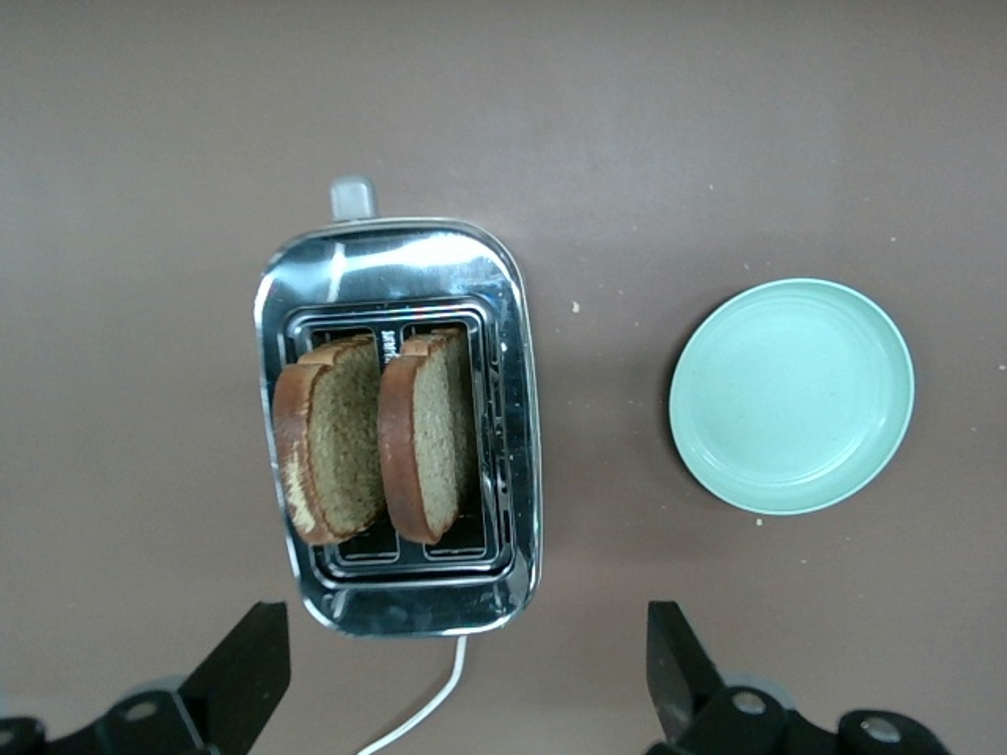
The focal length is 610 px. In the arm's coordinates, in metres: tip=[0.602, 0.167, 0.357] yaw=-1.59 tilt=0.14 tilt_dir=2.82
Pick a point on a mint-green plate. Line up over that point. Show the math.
Mint-green plate: at (792, 384)
Going straight down, the gripper lands at: (503, 423)
Offset right in the picture ≈ 0.235 m
Offset up in the picture ≈ -0.017 m (measured parallel to the ground, though from here the point appears above the landing spot)
Picture right, in the arm's axes = (cos(yaw), sin(yaw)) = (cos(-1.59), sin(-1.59)) = (-0.019, -1.000)
Picture up, in the arm's axes = (-sin(yaw), cos(yaw)) = (1.000, -0.019)
Move = offset right · picture right + offset up · picture up = 0.235 · (-0.019, -1.000) + (-0.017) · (1.000, -0.019) = (-0.021, -0.235) m
New position = tip + move = (0.602, 0.167) + (-0.021, -0.235) = (0.581, -0.068) m
Distance to move = √((-0.021)² + (-0.235)²) = 0.236 m
Lined up already (within 0.02 m)? 0.236 ≥ 0.02, so no
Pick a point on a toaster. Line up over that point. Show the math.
Toaster: at (394, 279)
Going straight down, the gripper lands at: (503, 423)
Offset right in the picture ≈ -0.058 m
Offset up in the picture ≈ 0.082 m
Picture right, in the arm's axes = (cos(yaw), sin(yaw)) = (cos(-1.59), sin(-1.59)) = (-0.019, -1.000)
Picture up, in the arm's axes = (-sin(yaw), cos(yaw)) = (1.000, -0.019)
Move = offset right · picture right + offset up · picture up = -0.058 · (-0.019, -1.000) + 0.082 · (1.000, -0.019) = (0.083, 0.056) m
New position = tip + move = (0.602, 0.167) + (0.083, 0.056) = (0.685, 0.223) m
Distance to move = √(0.083² + 0.056²) = 0.100 m
Lined up already (within 0.02 m)? 0.100 ≥ 0.02, so no
